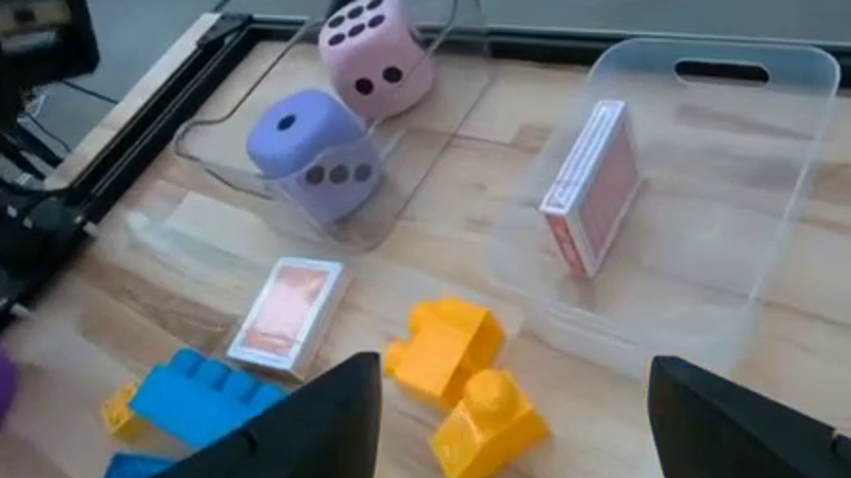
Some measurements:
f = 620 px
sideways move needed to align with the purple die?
123 mm left.

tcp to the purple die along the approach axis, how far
376 mm.

